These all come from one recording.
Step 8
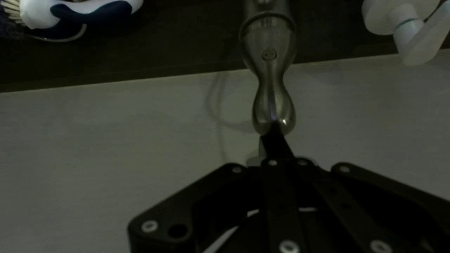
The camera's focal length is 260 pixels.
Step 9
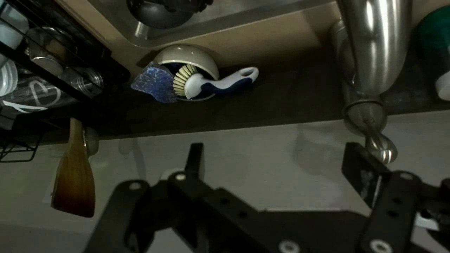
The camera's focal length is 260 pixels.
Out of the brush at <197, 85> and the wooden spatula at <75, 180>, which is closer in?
the wooden spatula
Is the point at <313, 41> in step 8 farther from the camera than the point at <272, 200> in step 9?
no
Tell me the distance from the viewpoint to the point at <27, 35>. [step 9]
38.3 centimetres
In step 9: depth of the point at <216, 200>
9.2 centimetres
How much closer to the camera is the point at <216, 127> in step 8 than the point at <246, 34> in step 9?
9.4 centimetres
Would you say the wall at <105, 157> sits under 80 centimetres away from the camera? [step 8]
yes
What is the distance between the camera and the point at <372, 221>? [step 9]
7.8 centimetres
